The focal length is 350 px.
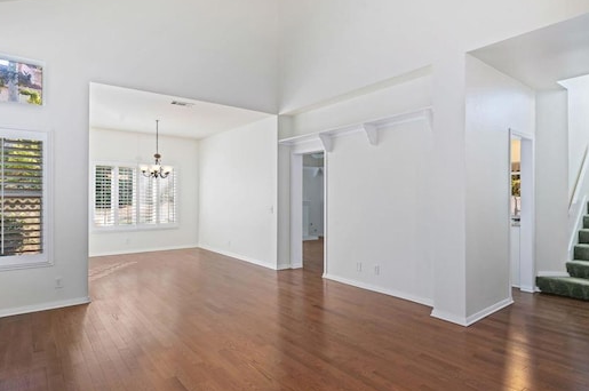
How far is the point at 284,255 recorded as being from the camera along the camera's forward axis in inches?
262

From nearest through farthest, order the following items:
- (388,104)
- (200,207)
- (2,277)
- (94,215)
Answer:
(2,277)
(388,104)
(94,215)
(200,207)

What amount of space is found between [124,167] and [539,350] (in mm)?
8224

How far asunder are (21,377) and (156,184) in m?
6.42

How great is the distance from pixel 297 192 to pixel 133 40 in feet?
12.2

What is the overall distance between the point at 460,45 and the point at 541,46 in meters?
0.75

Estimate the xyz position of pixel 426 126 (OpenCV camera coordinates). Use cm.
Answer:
(168, -89, 453)

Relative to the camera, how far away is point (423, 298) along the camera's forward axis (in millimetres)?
4531

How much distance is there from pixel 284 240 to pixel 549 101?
187 inches

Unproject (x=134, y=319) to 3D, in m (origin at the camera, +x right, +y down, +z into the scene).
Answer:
(-1.79, 1.38, 3.85)

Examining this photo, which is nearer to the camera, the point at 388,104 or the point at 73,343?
the point at 73,343

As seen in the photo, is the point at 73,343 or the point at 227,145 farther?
the point at 227,145

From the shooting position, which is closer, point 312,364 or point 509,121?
point 312,364

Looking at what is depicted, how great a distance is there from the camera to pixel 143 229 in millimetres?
8362

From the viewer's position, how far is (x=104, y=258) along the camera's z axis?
7.39 m

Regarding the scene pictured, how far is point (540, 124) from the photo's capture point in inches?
208

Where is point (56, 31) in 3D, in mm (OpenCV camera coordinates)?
(-2924, -2015, 4176)

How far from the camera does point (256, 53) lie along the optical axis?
6221 mm

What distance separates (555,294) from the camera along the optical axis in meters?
4.98

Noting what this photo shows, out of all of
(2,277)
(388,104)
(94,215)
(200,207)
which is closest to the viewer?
(2,277)

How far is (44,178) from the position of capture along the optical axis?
4.14m

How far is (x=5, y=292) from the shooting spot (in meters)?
3.94

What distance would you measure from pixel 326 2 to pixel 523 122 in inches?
134
